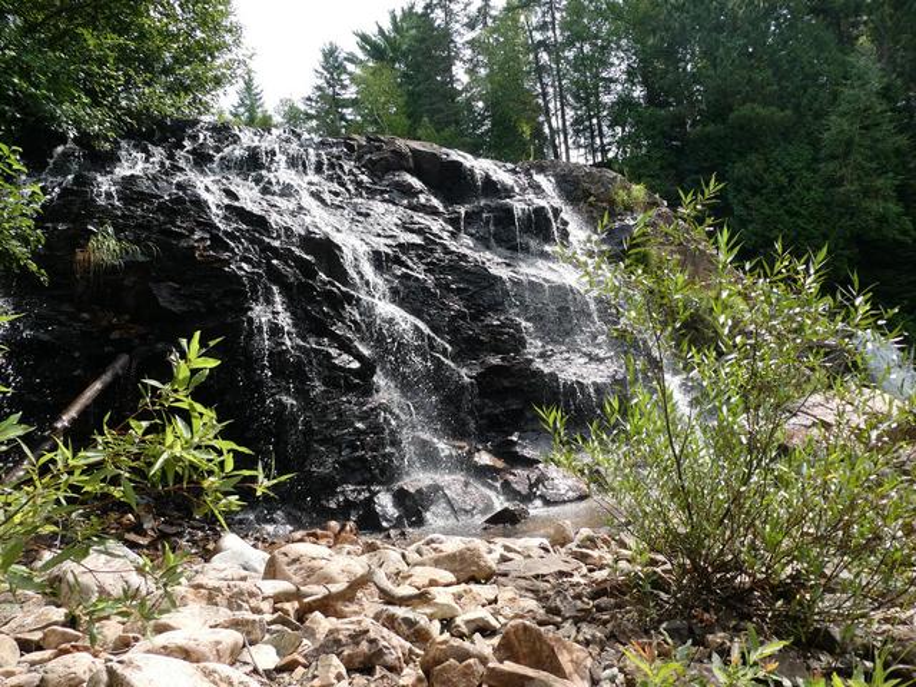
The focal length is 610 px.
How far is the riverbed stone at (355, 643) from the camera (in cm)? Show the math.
Opposite edges: (326, 630), (405, 666)
Physical span ≈ 32.9 cm
Span in pixels = sqrt((405 - 326)^2 + (666 - 630)^2) = 87 px
Depth = focal length * physical span / span in pixels = 610 * 32.9 / 87 = 230.7 cm
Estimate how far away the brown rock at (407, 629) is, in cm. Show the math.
Opposite edges: (380, 608), (434, 639)
Physical span ≈ 26.5 cm
Span in pixels = sqrt((434 - 380)^2 + (639 - 608)^2) = 62 px
Depth = focal length * physical span / span in pixels = 610 * 26.5 / 62 = 260.7 cm
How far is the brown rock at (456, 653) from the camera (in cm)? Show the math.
Opposite edges: (420, 666), (487, 654)
Physical span ≈ 24.9 cm
Span in pixels = sqrt((487 - 420)^2 + (666 - 654)^2) = 68 px
Depth = focal length * physical span / span in pixels = 610 * 24.9 / 68 = 223.4 cm
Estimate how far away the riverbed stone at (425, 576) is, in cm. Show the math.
Opposite edges: (401, 579), (453, 574)
Physical span ≈ 28.4 cm
Span in pixels = sqrt((453 - 401)^2 + (579 - 574)^2) = 52 px
Depth = focal length * physical span / span in pixels = 610 * 28.4 / 52 = 333.2 cm
